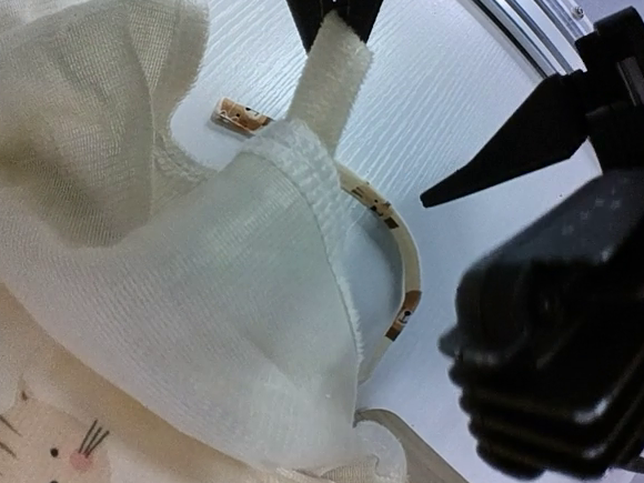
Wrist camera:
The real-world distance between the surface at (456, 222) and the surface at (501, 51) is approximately 12.7 cm.
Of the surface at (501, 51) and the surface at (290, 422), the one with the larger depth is the surface at (501, 51).
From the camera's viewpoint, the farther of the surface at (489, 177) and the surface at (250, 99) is the surface at (250, 99).
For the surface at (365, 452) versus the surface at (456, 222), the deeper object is the surface at (456, 222).
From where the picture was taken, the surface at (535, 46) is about 21.7 cm away.
